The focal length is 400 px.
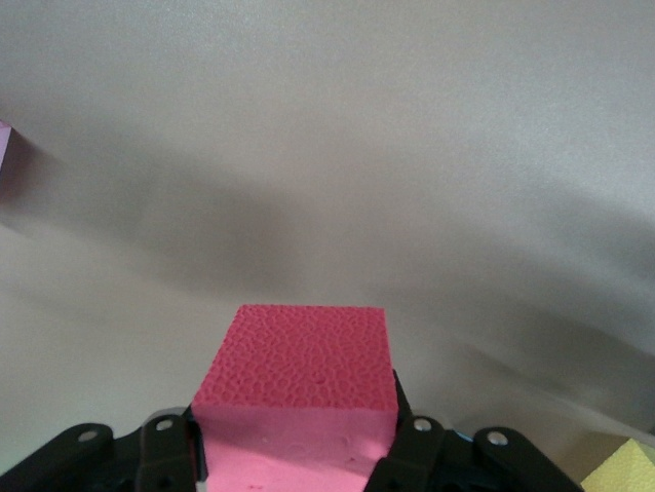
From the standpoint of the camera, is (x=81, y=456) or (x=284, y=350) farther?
(x=284, y=350)

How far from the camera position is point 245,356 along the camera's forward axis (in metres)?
0.129

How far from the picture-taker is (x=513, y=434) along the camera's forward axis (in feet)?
0.346

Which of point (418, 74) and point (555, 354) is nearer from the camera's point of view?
point (418, 74)

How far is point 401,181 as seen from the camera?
245mm

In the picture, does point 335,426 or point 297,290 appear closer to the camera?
point 335,426

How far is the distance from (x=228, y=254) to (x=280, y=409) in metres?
0.172

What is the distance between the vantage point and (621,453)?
1.027ft

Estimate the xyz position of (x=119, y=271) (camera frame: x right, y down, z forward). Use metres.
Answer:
(-0.145, 0.018, 0.277)

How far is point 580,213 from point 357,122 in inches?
5.95

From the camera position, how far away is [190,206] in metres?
0.257

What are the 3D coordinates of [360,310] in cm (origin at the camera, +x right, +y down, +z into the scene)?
(1.3, 2.5, 15.6)

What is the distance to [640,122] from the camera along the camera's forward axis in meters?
0.226

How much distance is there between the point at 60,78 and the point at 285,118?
0.437 ft

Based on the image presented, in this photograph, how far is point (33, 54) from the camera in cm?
22.8

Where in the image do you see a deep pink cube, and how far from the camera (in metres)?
[296, 401], 0.111 metres

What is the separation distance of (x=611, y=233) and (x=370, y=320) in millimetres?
198

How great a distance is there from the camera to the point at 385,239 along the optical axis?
25.9cm
